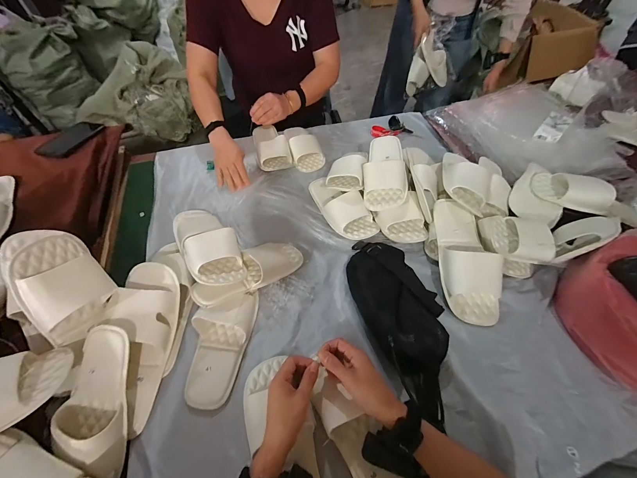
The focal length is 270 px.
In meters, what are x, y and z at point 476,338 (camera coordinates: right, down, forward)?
(0.295, 0.186, 0.505)

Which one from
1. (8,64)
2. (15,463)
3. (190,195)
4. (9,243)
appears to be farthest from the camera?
(8,64)

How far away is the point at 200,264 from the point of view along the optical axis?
501 mm

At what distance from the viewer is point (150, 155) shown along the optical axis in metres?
0.83

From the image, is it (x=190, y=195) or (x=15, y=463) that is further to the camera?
(x=190, y=195)

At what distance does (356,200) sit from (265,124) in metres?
0.36

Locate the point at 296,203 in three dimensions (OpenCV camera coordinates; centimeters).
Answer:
(-5.8, -9.2, 70.1)

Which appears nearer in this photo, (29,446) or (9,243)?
(29,446)

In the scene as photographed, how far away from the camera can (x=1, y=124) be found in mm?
755

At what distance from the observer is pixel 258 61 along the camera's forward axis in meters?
0.88

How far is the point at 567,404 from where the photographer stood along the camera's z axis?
1.455ft

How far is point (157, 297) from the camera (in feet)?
1.55

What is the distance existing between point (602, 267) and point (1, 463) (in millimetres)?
901

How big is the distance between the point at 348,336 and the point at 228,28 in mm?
940

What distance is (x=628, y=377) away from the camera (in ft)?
1.41

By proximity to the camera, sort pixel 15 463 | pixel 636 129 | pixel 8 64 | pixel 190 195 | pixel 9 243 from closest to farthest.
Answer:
pixel 15 463 < pixel 9 243 < pixel 190 195 < pixel 636 129 < pixel 8 64

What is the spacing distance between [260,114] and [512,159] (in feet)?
2.38

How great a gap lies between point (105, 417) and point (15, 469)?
92 mm

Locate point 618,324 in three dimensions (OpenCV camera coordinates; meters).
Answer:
(0.468, 0.133, 0.421)

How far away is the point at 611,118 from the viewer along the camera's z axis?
885 mm

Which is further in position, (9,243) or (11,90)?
(11,90)

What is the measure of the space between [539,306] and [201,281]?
2.173ft

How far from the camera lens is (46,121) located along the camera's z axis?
1838 millimetres
